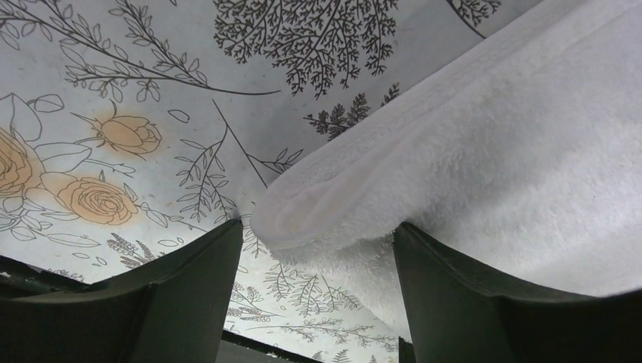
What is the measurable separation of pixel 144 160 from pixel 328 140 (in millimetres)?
70

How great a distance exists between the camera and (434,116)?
11.1cm

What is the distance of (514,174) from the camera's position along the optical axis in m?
0.123

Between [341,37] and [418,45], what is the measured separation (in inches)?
0.98

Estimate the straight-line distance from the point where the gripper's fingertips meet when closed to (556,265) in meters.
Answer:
0.113

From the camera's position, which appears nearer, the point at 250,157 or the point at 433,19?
the point at 433,19

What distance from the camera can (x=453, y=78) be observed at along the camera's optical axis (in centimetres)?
10.7

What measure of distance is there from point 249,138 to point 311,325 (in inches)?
6.01

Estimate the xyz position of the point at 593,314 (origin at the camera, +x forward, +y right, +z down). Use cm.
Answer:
(4.4, 3.7, 1.8)

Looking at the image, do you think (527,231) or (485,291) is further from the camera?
(527,231)

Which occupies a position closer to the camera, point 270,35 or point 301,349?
point 270,35

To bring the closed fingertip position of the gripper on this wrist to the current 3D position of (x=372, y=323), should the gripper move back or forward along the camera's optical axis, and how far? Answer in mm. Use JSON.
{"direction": "forward", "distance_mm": 77}

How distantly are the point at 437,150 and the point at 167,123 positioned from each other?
9.6cm

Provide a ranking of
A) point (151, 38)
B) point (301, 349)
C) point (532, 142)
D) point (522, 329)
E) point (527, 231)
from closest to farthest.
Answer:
point (522, 329)
point (151, 38)
point (532, 142)
point (527, 231)
point (301, 349)

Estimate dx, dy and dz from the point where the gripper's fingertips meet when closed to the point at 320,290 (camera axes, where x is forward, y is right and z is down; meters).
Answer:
(0.043, 0.001, 0.043)

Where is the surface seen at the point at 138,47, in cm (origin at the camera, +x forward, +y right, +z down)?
(9.6, -5.4, -4.1)

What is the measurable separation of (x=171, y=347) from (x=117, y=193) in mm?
77

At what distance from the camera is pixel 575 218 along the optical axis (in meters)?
0.135

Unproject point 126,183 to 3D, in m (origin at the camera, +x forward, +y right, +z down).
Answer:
(0.129, -0.078, 0.000)

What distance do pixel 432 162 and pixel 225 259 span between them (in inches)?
3.40

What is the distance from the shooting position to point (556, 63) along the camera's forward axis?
103 millimetres

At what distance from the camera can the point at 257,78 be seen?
0.105 metres

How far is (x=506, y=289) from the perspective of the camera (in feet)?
0.239

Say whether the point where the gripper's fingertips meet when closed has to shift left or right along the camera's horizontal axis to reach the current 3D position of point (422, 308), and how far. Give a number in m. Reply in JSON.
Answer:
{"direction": "right", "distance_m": 0.036}

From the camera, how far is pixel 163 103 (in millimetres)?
108

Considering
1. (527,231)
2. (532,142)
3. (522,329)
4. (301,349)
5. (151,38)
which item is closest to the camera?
(522,329)

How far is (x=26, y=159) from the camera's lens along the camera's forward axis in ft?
0.385
